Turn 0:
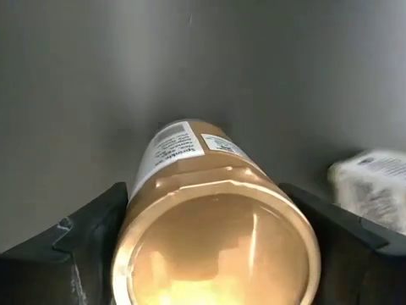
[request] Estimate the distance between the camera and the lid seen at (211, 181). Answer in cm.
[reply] 7.3 cm.
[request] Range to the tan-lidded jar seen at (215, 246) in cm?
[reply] 7.7 cm.
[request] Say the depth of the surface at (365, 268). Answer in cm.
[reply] 6.5 cm.
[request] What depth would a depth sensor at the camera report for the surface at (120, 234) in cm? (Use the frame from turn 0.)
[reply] 7.4 cm.
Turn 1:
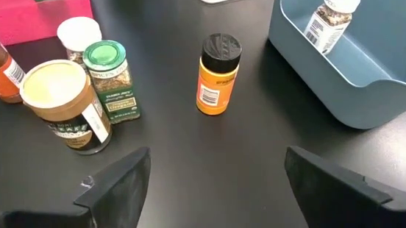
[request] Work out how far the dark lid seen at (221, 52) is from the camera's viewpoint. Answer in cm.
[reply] 26.2 cm.
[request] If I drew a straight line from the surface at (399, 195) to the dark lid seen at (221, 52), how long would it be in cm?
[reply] 21.9 cm.
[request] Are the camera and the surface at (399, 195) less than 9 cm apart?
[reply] Yes.
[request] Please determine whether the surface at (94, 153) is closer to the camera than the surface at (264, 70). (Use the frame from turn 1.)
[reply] Yes.
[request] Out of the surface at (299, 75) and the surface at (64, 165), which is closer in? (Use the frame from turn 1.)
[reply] The surface at (64, 165).
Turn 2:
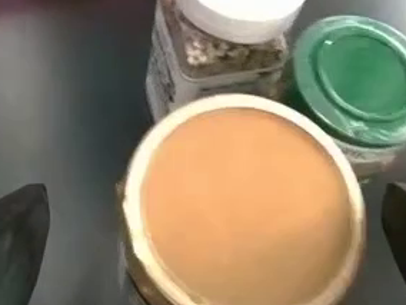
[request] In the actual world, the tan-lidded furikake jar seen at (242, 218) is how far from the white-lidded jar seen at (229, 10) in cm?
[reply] 6.5 cm.
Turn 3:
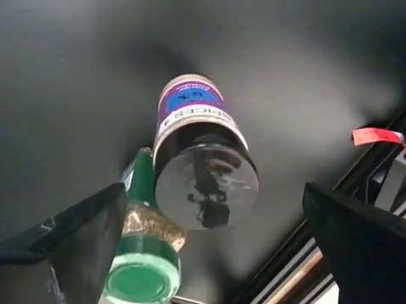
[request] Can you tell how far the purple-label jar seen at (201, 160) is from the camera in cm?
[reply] 10.6 cm.
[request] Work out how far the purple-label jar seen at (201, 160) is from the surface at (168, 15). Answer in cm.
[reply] 12.0 cm.
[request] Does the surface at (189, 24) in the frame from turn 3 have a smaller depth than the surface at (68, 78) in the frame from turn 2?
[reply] Yes.
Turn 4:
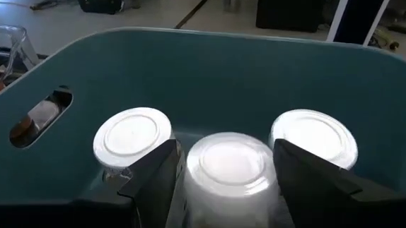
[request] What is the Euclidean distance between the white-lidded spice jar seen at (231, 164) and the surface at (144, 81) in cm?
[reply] 16.1 cm.
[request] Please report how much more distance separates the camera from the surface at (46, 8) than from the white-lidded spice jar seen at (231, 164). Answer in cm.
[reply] 301.7 cm.
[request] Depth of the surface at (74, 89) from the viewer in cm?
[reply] 19.9 cm.
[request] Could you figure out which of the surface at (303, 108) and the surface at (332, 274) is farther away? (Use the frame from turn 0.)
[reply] The surface at (303, 108).
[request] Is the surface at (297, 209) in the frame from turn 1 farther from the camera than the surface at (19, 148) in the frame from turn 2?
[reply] Yes.
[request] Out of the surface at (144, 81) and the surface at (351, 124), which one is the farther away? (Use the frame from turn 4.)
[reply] The surface at (144, 81).
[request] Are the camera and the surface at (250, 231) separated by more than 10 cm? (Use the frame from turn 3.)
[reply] Yes.
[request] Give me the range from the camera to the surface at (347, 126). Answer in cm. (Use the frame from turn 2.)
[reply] 12.9 cm.
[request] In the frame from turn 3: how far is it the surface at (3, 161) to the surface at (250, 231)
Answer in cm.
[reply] 23.3 cm.
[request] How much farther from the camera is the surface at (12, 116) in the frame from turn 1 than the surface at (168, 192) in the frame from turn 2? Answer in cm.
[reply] 21.4 cm.
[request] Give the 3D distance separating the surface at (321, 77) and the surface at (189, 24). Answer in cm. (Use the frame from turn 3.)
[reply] 10.6 cm.
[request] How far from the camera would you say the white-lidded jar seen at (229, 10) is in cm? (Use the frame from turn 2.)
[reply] 14.0 cm.
